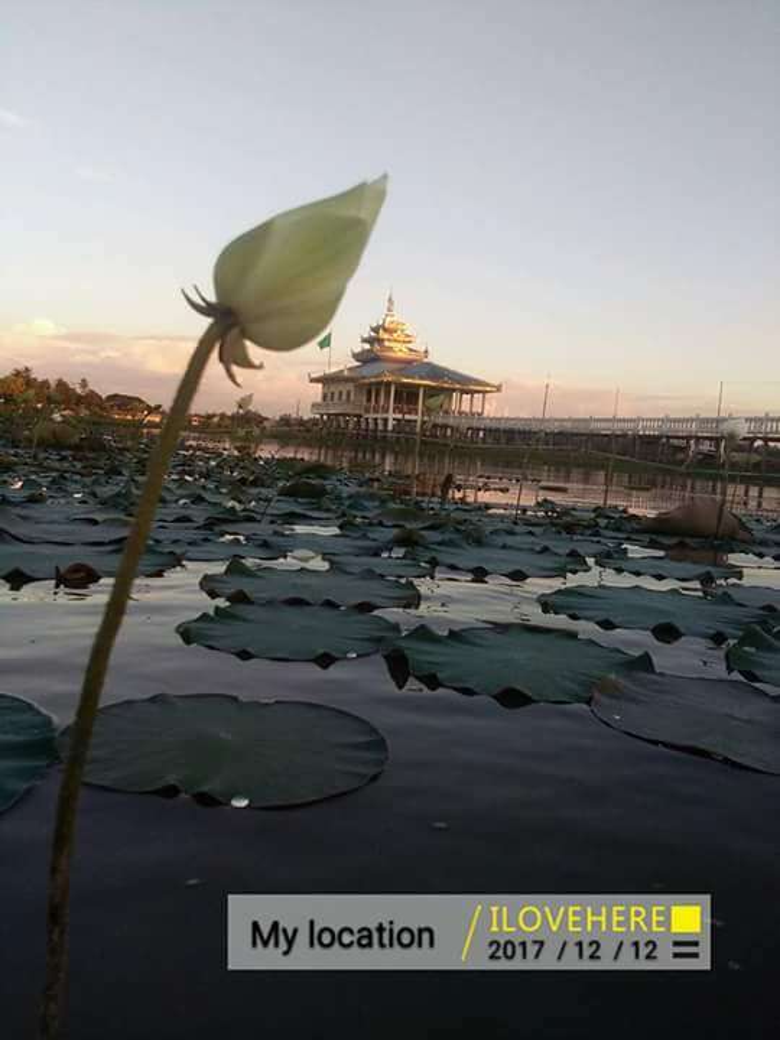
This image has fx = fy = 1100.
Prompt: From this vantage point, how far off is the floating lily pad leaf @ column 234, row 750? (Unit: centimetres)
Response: 130.2 centimetres.

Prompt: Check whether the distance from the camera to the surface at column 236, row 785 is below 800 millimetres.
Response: No.

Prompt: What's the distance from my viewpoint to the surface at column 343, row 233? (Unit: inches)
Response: 45.7 inches.

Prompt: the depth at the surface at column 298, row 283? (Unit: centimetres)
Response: 116.0 centimetres.

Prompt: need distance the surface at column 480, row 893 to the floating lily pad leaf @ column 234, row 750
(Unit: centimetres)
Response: 32.7 centimetres.

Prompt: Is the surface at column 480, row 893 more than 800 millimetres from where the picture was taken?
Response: Yes.

